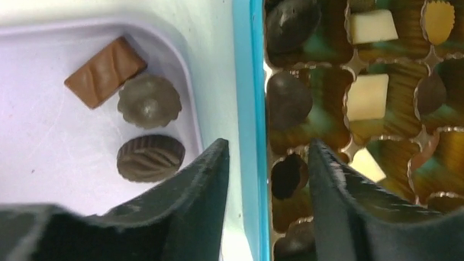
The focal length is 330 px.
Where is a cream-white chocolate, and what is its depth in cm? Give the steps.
Position in the image: (368, 88)
Endpoints: (367, 75), (367, 119)
Apparent size = 119 - 75 = 44 px
True size ~ 2.6 cm
Depth = focal length * true size / apparent size = 330 * 2.6 / 44 = 19.5 cm
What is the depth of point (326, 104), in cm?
19.1
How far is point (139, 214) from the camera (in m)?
0.066
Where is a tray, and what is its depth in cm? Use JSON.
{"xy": [39, 143], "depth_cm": 17.5}
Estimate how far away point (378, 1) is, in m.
0.178
